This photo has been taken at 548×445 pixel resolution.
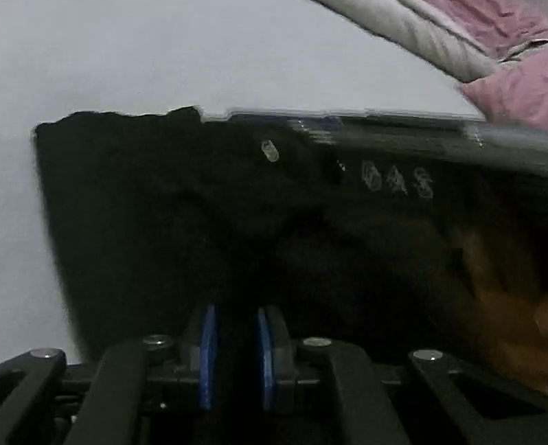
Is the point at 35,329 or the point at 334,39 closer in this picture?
the point at 35,329

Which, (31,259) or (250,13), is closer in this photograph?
(31,259)

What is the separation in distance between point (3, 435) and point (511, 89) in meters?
0.984

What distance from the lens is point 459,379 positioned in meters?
0.089

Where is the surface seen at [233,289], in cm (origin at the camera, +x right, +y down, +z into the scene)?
(-1.4, 2.4, 18.2)

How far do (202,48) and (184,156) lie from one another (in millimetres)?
196

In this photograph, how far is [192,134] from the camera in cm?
23.2

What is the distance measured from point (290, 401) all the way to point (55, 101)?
0.196m

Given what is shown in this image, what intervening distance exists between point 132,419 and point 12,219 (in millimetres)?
123

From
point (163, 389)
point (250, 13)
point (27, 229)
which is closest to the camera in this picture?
point (163, 389)

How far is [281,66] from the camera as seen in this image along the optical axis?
0.450m

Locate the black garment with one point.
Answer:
(233, 215)

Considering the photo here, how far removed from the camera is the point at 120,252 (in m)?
0.174

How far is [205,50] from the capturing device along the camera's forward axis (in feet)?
1.246

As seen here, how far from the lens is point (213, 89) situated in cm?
33.3

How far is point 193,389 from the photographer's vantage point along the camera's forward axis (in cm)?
9.6

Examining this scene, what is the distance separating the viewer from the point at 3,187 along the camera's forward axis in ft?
0.567

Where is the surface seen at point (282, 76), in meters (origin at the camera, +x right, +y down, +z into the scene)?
(0.008, -0.125, 0.429)
